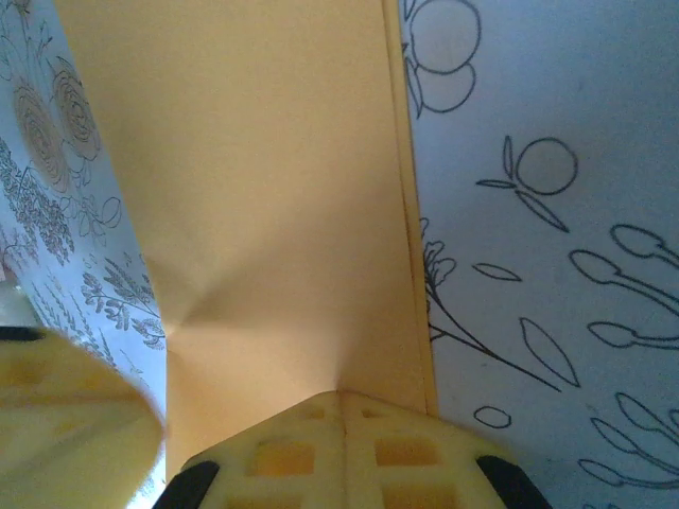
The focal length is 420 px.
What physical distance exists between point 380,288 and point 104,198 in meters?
0.108

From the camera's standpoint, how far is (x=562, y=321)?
5.5cm

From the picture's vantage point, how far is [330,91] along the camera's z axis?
6.4 centimetres

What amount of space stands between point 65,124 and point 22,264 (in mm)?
165

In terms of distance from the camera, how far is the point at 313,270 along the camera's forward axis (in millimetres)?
82

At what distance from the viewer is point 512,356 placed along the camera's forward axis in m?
0.061

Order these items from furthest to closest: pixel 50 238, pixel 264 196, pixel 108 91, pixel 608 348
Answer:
pixel 50 238
pixel 108 91
pixel 264 196
pixel 608 348

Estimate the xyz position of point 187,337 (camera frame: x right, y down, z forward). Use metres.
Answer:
(-0.050, 0.027, 0.133)

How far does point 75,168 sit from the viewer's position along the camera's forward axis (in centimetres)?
14.0

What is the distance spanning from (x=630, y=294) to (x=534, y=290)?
0.011m

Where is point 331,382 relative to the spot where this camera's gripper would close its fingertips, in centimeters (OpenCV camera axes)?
(-0.4, -0.7, -0.2)

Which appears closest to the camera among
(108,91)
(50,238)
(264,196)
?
(264,196)

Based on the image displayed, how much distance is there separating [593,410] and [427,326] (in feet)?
0.085

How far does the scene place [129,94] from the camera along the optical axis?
3.99 inches

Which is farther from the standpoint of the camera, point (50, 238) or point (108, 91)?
point (50, 238)

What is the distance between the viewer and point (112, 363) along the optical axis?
20.3 cm

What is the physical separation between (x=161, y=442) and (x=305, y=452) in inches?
1.63

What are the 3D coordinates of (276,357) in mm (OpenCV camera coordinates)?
(-16, 26, 102)

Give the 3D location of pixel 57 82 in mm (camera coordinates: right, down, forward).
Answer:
(-87, -53, 125)

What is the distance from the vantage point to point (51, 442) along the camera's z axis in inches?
2.97

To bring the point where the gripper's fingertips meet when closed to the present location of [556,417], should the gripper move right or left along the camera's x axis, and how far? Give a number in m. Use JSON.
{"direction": "right", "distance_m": 0.030}

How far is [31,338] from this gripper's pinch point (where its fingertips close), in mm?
78

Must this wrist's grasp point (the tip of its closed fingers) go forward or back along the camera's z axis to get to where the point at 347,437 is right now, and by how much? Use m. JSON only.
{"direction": "back", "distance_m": 0.024}

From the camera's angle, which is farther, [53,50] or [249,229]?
[53,50]

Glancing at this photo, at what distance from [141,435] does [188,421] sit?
0.243 ft

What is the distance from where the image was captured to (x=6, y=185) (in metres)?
0.205
